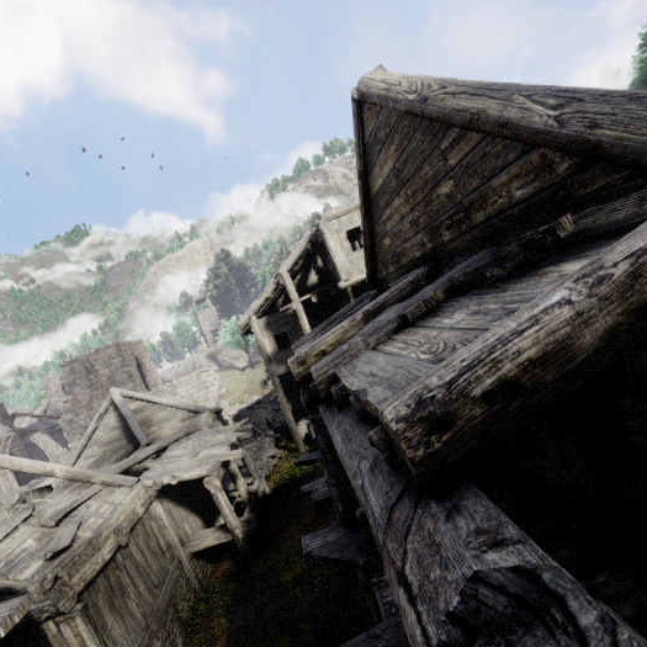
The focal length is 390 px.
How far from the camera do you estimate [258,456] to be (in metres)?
19.9

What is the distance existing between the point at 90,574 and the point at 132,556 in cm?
193

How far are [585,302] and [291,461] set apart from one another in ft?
66.1

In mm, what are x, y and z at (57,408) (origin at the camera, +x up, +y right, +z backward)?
(-11340, -35215, -51424)

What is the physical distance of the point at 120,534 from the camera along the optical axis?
1097 centimetres

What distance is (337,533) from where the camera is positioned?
5.75 metres

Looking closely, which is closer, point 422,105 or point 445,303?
point 445,303

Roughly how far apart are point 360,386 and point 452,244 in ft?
10.8

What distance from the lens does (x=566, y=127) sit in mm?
2864

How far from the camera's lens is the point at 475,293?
11.4ft

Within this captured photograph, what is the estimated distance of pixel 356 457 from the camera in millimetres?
2557

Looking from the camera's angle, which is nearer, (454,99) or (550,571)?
(550,571)

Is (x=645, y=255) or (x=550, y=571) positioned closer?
(x=550, y=571)

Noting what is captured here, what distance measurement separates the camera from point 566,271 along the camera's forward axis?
2.54m

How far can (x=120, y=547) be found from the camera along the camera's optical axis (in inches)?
429

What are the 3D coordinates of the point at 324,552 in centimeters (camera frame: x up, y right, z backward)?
(-321, 2, -536)

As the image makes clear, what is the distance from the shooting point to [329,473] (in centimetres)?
581

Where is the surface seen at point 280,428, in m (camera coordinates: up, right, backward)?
(-7.02, -2.85, -25.97)

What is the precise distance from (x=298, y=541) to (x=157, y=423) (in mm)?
12823

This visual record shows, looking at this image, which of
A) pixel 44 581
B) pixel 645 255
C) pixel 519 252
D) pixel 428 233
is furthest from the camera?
pixel 44 581

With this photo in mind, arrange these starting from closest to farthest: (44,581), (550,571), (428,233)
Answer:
(550,571)
(428,233)
(44,581)

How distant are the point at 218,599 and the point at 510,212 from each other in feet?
44.4

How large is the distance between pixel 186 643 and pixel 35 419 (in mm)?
66092
